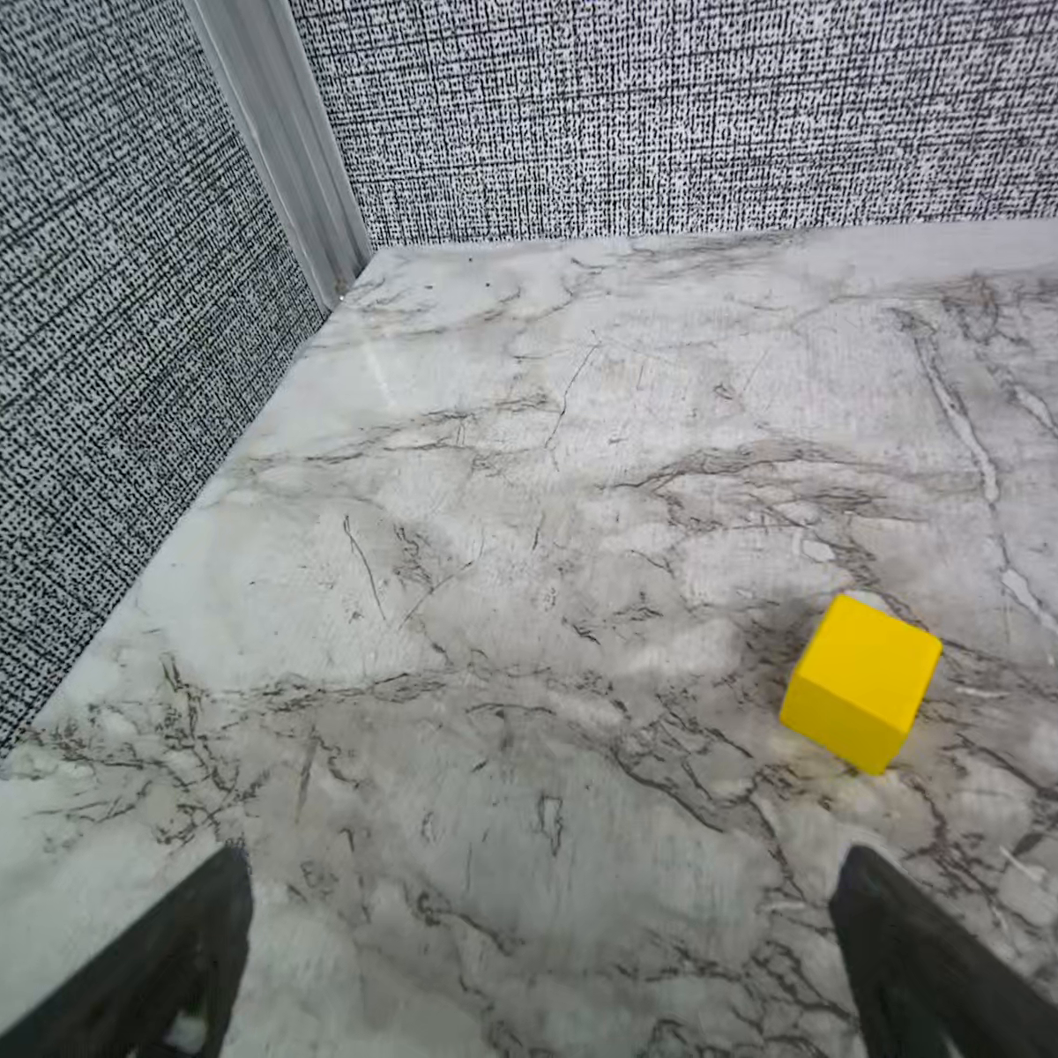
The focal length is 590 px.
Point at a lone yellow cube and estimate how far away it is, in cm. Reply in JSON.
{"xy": [857, 682], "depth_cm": 15.5}
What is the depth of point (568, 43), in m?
0.344
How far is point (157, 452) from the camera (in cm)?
32.6
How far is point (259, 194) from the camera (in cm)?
37.7
